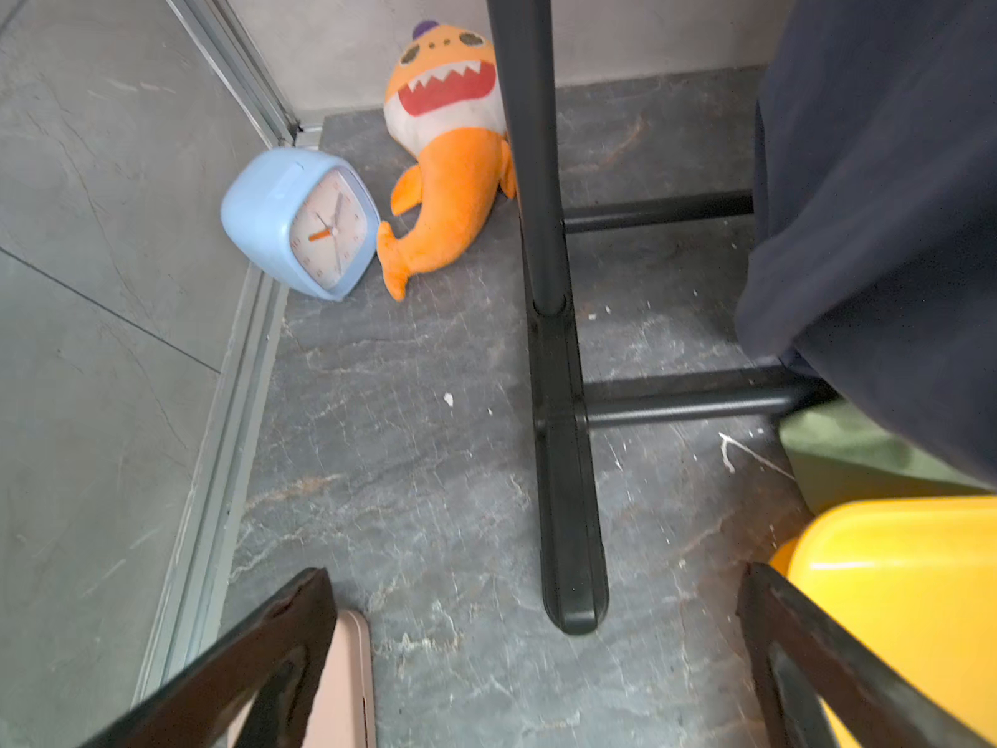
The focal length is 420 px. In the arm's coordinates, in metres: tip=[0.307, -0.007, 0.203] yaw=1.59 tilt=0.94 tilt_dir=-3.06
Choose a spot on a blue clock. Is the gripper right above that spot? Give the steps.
Blue clock: pixel (300, 216)
Spot straight below the gripper: (554, 587)
Gap right in the image: about -0.177 m
Gap up in the image: about 0.221 m
Image right, in the arm's axes = (cos(yaw), sin(yaw)) = (cos(1.59), sin(1.59)) = (-0.019, 1.000)
Image up, in the arm's axes = (-sin(yaw), cos(yaw)) = (-1.000, -0.019)
Move = gap right * image right + gap up * image up = -0.177 * (-0.019, 1.000) + 0.221 * (-1.000, -0.019) = (-0.218, -0.181) m
Goal = tip + move = (0.307, -0.007) + (-0.218, -0.181) = (0.089, -0.188) m
Distance to move = sqrt((-0.218)^2 + (-0.181)^2) = 0.283 m
Lined up (within 0.02 m)? 0.283 >= 0.02, so no
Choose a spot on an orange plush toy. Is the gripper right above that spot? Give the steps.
Orange plush toy: pixel (445, 118)
Spot straight below the gripper: (554, 587)
Gap right in the image: about -0.079 m
Gap up in the image: about 0.313 m
Image right, in the arm's axes = (cos(yaw), sin(yaw)) = (cos(1.59), sin(1.59)) = (-0.019, 1.000)
Image up, in the arm's axes = (-sin(yaw), cos(yaw)) = (-1.000, -0.019)
Move = gap right * image right + gap up * image up = -0.079 * (-0.019, 1.000) + 0.313 * (-1.000, -0.019) = (-0.311, -0.085) m
Goal = tip + move = (0.307, -0.007) + (-0.311, -0.085) = (-0.004, -0.092) m
Distance to move = sqrt((-0.311)^2 + (-0.085)^2) = 0.322 m
Lined up (within 0.02 m)? 0.322 >= 0.02, so no
